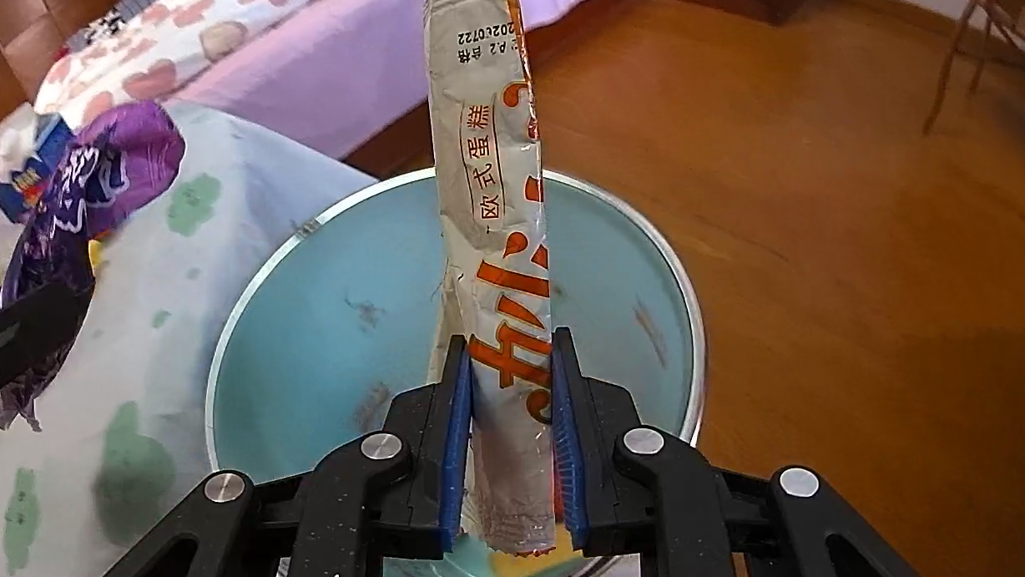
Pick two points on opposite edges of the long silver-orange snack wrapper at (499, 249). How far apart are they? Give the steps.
Physical span ≈ 2.2 cm
Edge pixels: (446, 252), (546, 248)
Span in pixels = √((546 - 446)² + (252 - 248)²) = 100 px
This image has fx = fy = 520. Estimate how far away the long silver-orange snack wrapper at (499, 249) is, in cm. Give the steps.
Depth = focal length × physical span / span in pixels = 520 × 2.2 / 100 = 11.4 cm
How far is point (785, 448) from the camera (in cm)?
63.8
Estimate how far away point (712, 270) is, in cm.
90.3
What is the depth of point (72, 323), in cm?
10.7
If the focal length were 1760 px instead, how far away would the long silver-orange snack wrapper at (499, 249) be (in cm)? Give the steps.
Depth = focal length × physical span / span in pixels = 1760 × 2.2 / 100 = 38.7 cm
